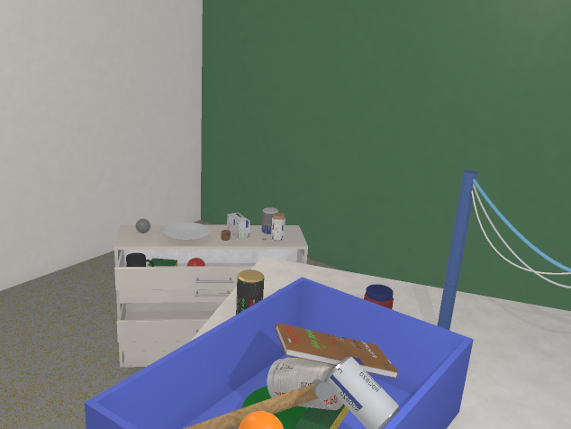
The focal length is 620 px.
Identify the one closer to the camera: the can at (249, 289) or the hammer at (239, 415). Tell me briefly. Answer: The hammer is closer.
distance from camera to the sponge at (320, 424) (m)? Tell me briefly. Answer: 1.12 m, roughly.
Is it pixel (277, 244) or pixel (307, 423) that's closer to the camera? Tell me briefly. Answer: Closer: pixel (307, 423)
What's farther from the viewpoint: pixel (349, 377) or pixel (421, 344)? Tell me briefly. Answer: I'd go with pixel (421, 344).
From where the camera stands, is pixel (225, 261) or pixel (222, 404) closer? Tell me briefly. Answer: The closer one is pixel (222, 404).
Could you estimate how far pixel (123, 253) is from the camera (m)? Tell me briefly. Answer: Close to 2.76 m.
